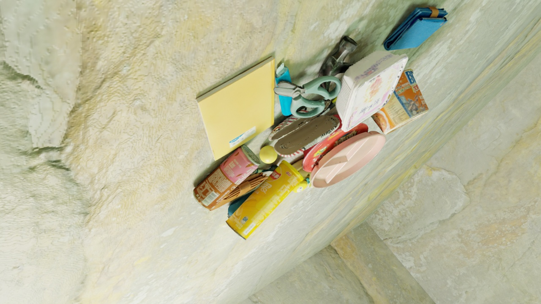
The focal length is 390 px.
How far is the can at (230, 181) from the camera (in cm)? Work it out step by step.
Edge pixels: (199, 203), (253, 152)
Physical size across the line of sight ≈ 15.4 cm
Size in the image = sqrt((253 - 199)^2 + (203 - 152)^2) = 74 px
Depth = focal length * physical size / size in the image = 390 * 15.4 / 74 = 81.2 cm
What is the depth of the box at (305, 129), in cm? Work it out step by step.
Edge pixels: (270, 145), (337, 112)
Physical size across the line of sight ≈ 16.0 cm
Size in the image = sqrt((337 - 270)^2 + (145 - 112)^2) = 75 px
Depth = focal length * physical size / size in the image = 390 * 16.0 / 75 = 83.2 cm
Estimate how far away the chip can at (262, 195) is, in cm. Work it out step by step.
Edge pixels: (232, 228), (301, 160)
Physical size across the line of sight ≈ 24.1 cm
Size in the image = sqrt((301 - 232)^2 + (228 - 160)^2) = 97 px
Depth = focal length * physical size / size in the image = 390 * 24.1 / 97 = 96.9 cm
